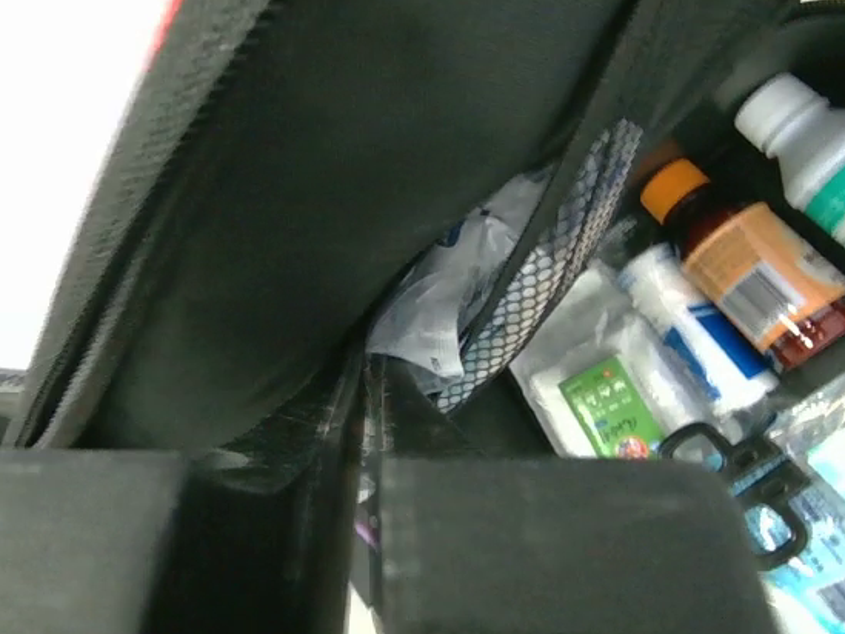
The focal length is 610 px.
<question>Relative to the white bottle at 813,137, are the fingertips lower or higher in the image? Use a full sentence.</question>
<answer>In the image, the fingertips appear lower than the white bottle at 813,137.</answer>
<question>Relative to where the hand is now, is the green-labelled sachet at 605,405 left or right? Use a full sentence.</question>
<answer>Horizontally, the green-labelled sachet at 605,405 is offset from the gripper to the right.</answer>
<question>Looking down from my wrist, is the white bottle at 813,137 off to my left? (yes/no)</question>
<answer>No</answer>
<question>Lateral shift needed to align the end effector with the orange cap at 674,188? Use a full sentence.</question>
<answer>Lining my fingers up with the orange cap at 674,188 takes a sideways move of 13.5 cm right.</answer>
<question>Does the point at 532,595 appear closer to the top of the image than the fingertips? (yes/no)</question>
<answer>No.</answer>
